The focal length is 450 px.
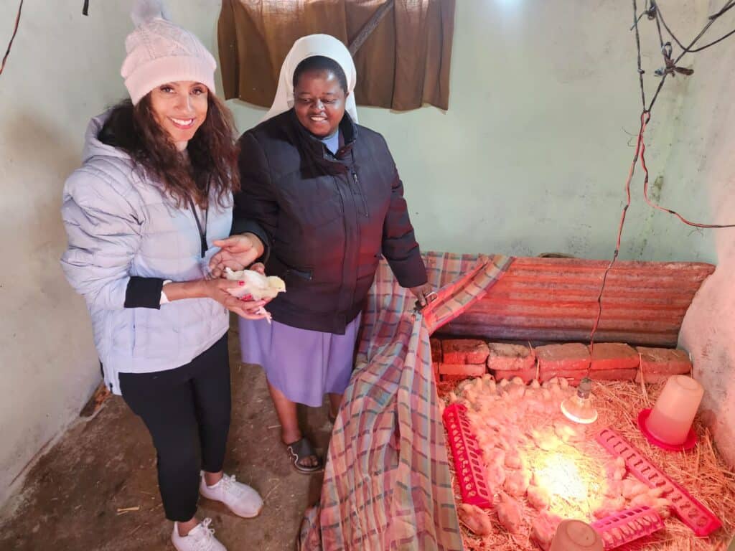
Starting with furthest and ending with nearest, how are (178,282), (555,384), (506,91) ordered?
(506,91) → (555,384) → (178,282)

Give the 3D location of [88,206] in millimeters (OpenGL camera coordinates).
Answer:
(-748, 186, -1200)

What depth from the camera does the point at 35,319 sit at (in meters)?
2.14

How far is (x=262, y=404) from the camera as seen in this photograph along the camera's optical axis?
2.75 m

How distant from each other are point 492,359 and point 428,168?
1.53 metres

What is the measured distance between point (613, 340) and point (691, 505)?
3.34 ft

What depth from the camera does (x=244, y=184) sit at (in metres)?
1.74

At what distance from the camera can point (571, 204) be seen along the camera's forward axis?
11.0 ft

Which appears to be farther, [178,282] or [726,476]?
[726,476]

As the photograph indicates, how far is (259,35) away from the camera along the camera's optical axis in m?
2.96

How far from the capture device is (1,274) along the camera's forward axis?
6.33ft

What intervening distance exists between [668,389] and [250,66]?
3132mm

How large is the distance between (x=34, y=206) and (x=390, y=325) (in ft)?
5.78

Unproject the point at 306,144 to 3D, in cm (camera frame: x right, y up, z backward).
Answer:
(-23, 49, -167)

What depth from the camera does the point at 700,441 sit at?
2291mm

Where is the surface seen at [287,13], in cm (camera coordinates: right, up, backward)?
(-51, 167, -285)

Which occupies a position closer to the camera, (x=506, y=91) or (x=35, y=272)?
(x=35, y=272)

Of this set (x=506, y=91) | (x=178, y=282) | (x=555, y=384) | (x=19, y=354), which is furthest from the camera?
(x=506, y=91)

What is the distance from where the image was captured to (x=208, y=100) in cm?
139

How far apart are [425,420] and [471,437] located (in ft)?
1.98

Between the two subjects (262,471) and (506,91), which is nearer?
(262,471)

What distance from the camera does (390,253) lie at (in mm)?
2139

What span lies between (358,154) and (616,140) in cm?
226
